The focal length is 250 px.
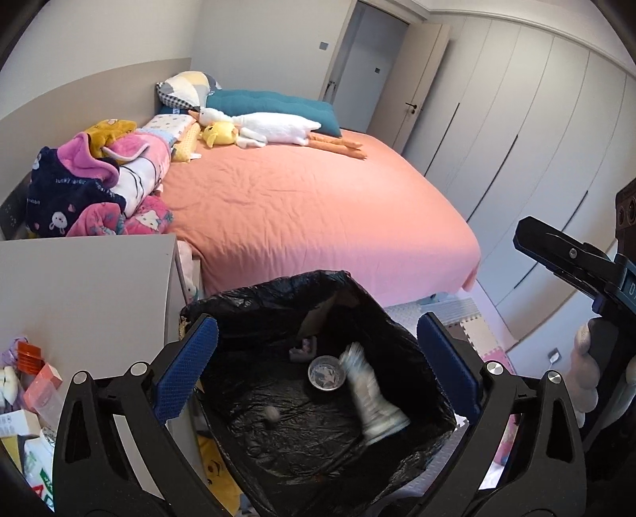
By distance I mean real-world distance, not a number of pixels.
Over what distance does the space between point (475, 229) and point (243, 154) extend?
1848mm

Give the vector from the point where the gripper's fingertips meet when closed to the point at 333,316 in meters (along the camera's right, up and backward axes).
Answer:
(0.030, -0.104, -0.400)

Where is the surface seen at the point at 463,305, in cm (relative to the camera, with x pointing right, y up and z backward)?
(103.5, -36.9, -152.3)

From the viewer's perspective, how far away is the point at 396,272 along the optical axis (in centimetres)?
104.8

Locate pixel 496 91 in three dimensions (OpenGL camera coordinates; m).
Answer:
(1.485, 1.369, -1.305)

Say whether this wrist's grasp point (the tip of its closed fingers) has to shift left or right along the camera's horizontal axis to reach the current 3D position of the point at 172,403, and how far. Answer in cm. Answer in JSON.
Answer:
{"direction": "left", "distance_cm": 5.2}

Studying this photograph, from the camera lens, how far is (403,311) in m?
1.31

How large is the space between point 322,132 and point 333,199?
2.871 feet

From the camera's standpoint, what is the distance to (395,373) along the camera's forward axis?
16.35 inches

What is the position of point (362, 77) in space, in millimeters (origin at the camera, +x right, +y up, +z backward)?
(711, 2963, -3294)

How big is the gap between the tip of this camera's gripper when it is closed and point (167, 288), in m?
0.21

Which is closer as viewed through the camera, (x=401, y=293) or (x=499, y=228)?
(x=401, y=293)

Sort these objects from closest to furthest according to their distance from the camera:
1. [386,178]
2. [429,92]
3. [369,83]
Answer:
[386,178] < [429,92] < [369,83]

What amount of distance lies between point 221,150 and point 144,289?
3.668ft

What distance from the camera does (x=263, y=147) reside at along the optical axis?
1280 mm

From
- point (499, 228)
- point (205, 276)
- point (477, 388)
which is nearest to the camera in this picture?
point (477, 388)

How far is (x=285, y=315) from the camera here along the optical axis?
0.45 m

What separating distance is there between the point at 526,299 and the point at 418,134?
77.15 inches

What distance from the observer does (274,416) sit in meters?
0.41

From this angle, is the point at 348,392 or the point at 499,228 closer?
the point at 348,392

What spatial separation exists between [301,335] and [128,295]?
399 millimetres

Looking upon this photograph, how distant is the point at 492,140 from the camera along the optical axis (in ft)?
4.84

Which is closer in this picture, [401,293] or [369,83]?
[401,293]

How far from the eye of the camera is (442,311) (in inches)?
55.63

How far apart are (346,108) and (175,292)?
422.6 centimetres

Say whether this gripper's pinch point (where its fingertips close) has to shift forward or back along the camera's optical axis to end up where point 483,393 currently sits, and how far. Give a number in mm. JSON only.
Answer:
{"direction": "back", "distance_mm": 73}

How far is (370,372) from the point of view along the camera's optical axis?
1.540 feet
